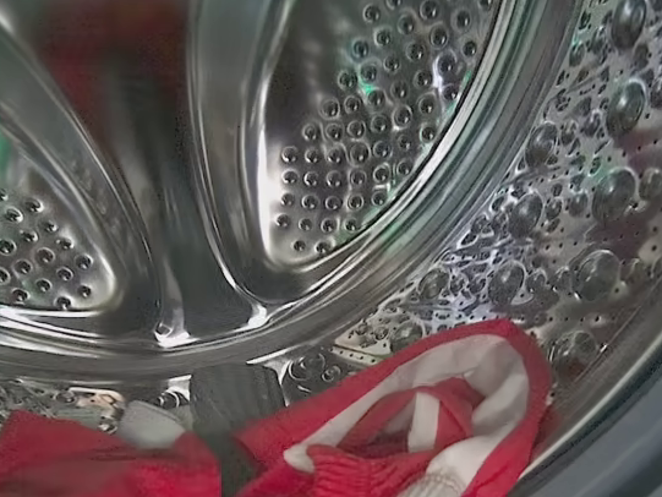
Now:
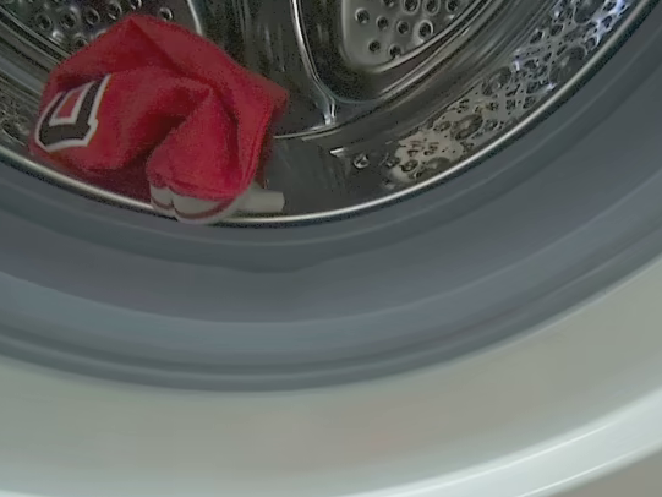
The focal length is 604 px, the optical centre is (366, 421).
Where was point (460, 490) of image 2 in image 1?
out of view
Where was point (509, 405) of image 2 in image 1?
out of view
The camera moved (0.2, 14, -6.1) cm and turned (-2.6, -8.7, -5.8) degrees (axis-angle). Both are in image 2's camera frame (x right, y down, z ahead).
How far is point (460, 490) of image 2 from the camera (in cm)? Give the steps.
Same point in image 1: out of view, so can't triangulate
Depth by eye ≈ 23.7 cm
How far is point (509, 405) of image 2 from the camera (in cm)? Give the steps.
Same point in image 1: out of view, so can't triangulate
Depth by eye ≈ 21.8 cm
